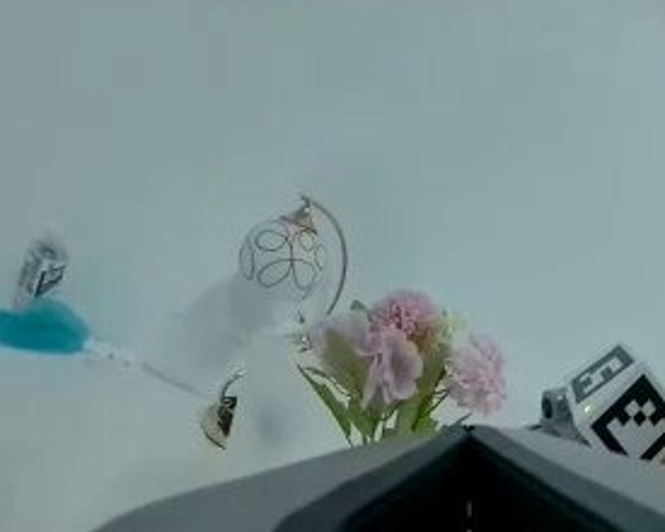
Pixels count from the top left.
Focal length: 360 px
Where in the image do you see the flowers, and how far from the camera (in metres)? 402,363, 0.234 m
